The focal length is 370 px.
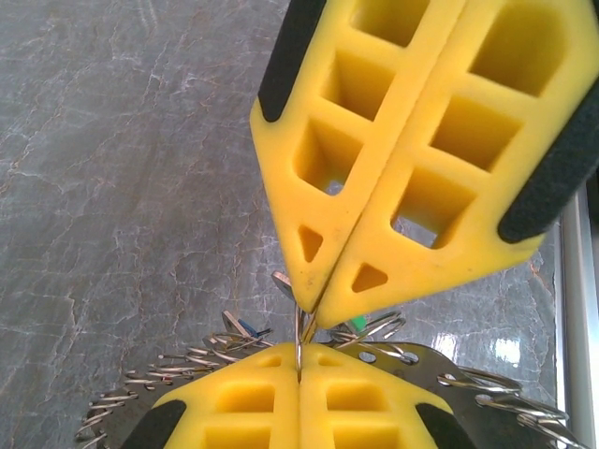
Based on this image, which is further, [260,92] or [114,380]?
[114,380]

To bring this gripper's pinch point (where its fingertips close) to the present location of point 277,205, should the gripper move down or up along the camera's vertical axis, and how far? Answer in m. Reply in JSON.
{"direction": "up", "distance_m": 0.038}

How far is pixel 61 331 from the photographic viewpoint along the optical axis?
0.202 meters

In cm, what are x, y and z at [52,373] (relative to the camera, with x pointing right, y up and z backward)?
(-12.6, -7.7, -19.0)

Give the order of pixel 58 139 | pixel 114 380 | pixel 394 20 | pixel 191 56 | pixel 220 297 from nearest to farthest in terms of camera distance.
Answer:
1. pixel 394 20
2. pixel 114 380
3. pixel 220 297
4. pixel 58 139
5. pixel 191 56

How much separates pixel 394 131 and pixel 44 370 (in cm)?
21.8

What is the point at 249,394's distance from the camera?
2.84 inches

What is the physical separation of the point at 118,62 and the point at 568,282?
413mm

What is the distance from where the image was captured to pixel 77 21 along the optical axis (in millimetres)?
362

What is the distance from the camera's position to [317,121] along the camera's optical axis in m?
0.060

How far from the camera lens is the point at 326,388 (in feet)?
0.230

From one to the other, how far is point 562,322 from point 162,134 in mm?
320

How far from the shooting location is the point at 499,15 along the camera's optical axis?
50 mm

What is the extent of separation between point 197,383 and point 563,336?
26.1 cm

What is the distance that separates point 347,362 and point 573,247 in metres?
0.287

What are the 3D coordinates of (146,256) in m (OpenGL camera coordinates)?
(-0.094, -0.020, -0.233)

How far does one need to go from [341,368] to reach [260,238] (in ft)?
0.585

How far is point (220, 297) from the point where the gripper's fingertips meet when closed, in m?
0.139

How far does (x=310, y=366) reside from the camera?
0.078 meters

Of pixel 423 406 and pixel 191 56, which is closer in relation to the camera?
pixel 423 406

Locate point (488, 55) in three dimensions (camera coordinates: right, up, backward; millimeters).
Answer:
(30, 26, -56)

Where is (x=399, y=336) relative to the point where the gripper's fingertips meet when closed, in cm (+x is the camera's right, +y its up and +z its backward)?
(6.2, -3.3, -13.0)

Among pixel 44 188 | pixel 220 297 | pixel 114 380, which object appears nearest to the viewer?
pixel 114 380

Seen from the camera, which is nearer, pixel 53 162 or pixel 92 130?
pixel 53 162

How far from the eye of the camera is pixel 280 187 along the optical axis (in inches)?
2.53

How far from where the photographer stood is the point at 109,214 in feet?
0.807

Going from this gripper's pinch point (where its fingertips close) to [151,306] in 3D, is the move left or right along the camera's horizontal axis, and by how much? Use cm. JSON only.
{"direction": "left", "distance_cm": 8.6}
